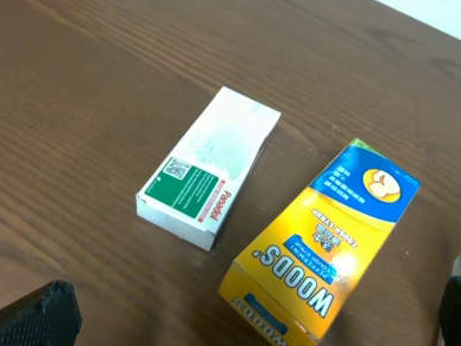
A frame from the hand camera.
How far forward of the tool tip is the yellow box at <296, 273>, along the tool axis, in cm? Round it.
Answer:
8 centimetres.
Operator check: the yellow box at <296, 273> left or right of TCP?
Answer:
Right.
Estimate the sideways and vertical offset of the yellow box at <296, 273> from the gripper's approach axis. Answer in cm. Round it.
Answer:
Right 2 centimetres; down 7 centimetres.
